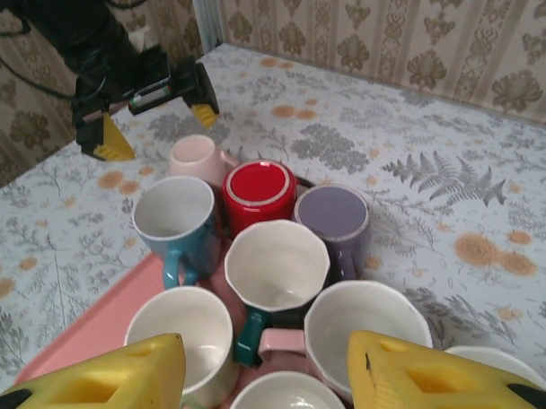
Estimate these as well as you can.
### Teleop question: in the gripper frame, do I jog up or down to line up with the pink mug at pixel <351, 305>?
down

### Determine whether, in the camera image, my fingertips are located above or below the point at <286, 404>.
above

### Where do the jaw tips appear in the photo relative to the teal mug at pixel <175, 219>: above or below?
below

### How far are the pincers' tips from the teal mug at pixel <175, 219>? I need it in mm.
305mm

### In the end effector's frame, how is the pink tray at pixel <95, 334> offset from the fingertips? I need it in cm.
left: 17.7cm, down: 20.2cm and forward: 21.6cm

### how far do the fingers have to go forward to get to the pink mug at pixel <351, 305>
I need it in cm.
14.7cm

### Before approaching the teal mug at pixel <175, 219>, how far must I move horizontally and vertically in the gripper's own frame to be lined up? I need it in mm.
left: 92mm and down: 94mm

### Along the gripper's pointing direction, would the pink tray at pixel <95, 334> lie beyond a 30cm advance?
no

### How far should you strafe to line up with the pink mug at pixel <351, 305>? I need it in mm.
right: 70mm

